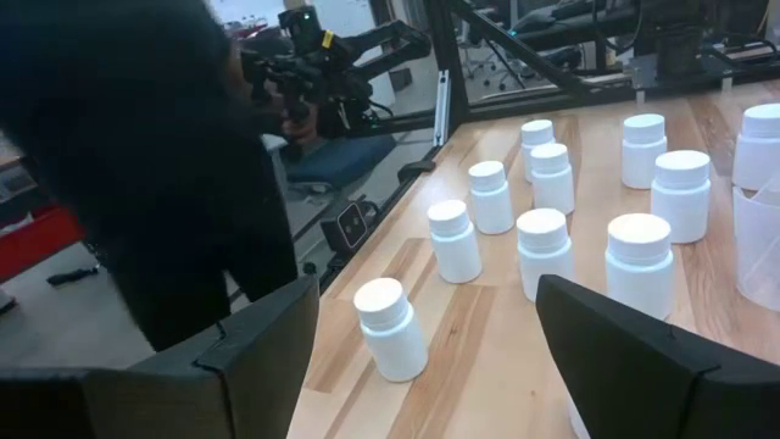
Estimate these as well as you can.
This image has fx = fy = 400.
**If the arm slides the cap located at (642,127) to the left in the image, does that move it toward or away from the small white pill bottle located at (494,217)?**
toward

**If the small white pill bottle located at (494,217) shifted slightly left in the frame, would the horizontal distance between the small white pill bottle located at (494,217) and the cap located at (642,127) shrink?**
no

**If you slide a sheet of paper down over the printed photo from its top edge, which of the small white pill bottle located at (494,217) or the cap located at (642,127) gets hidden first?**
the cap

